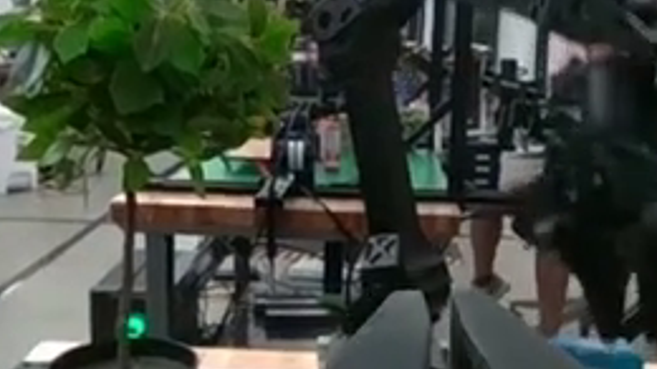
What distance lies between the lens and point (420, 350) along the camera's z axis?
8.5cm

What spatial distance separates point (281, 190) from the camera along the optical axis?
1885mm

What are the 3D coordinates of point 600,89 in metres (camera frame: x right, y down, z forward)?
(0.201, -0.070, 0.595)

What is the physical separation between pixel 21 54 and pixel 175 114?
109 mm

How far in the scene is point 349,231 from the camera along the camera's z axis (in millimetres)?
1752

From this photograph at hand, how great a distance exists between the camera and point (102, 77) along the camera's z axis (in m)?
0.55

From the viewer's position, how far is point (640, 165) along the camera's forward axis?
0.58 m

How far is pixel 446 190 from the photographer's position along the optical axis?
190.6 centimetres

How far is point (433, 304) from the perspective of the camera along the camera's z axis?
2.512ft

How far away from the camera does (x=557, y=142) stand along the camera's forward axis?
613 mm

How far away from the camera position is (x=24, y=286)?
3.65 m

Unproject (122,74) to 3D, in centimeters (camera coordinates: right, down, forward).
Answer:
(-13.5, -7.2, 54.6)

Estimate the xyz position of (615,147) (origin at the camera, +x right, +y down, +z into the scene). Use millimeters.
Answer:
(210, -27, 589)
